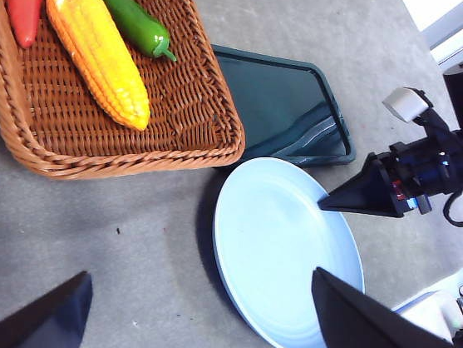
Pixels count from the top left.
The range from the camera to the black tray at (280, 105) is 50 cm.
